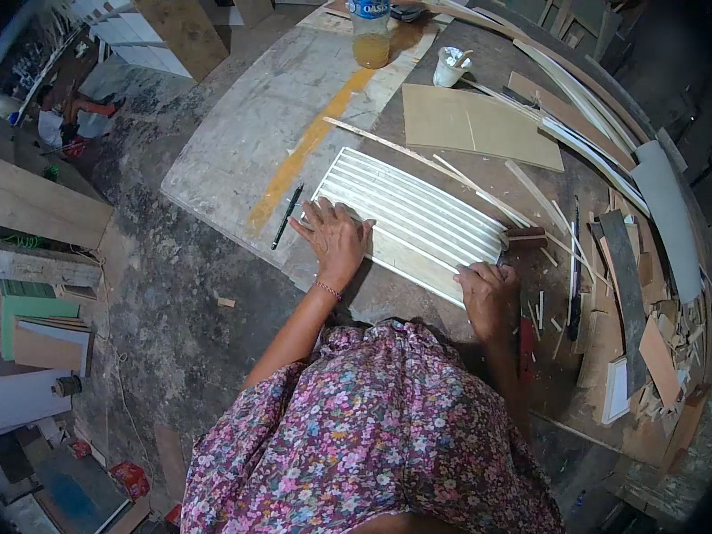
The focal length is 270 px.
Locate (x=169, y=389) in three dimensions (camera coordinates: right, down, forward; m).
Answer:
(-1.225, 0.804, 1.359)

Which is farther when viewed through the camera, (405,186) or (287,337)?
(405,186)

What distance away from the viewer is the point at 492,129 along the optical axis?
46.8cm

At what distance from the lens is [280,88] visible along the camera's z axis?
0.569 meters

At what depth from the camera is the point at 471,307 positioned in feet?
1.243

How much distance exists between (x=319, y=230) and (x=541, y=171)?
48.5cm

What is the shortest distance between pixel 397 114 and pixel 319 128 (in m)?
0.177

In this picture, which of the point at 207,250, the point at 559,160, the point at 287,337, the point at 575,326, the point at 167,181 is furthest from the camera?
the point at 207,250

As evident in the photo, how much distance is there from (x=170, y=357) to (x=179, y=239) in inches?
29.94

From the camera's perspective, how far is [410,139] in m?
0.478

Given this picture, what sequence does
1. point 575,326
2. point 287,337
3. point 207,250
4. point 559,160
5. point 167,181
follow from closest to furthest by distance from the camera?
point 287,337 → point 575,326 → point 559,160 → point 167,181 → point 207,250

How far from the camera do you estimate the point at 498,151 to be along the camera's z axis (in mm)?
469

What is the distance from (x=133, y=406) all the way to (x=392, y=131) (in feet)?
7.848

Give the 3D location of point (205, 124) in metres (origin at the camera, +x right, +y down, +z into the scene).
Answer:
(-0.387, -0.379, 0.565)

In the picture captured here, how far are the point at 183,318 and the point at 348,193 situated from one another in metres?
1.439

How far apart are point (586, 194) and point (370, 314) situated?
23.22 inches

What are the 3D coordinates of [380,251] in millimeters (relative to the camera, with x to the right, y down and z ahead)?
(41, -26, 453)

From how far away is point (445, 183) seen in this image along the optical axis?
0.467 m

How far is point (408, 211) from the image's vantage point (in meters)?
0.456

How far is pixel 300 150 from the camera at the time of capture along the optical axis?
545 mm

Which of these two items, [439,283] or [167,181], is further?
[167,181]

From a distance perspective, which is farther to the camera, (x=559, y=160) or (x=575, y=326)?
(x=559, y=160)

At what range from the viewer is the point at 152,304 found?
1421mm
